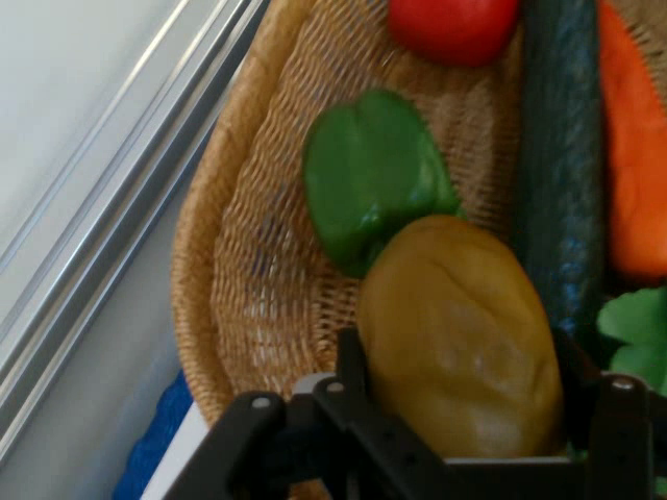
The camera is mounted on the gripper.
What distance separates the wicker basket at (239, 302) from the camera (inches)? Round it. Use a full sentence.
The distance from the camera to the wicker basket at (239, 302) is 12 inches.

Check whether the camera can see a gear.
No.

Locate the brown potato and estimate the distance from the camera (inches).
(459, 333), 6 inches

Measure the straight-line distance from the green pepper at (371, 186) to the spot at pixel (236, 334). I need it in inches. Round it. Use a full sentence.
The segment joining the green pepper at (371, 186) and the spot at pixel (236, 334) has a length of 4 inches.

